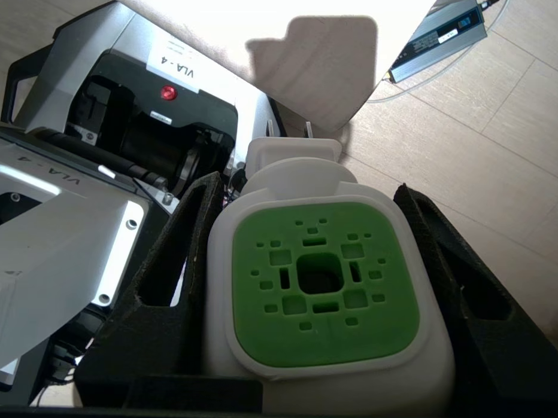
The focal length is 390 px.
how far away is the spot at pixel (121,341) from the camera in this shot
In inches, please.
Measured from the camera, the spot at pixel (121,341) is 2.7 in away.
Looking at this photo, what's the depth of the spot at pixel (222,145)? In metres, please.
The spot at pixel (222,145) lies at roughly 0.787 m from the camera.
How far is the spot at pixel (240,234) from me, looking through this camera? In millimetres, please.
Relative to the camera, the spot at pixel (240,234) sits at a depth of 84 mm.
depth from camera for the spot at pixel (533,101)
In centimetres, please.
In this image, the depth of the spot at pixel (533,101) is roughly 92.0 cm.
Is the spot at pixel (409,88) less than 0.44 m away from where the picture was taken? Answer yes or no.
No
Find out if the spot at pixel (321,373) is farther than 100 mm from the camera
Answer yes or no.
No
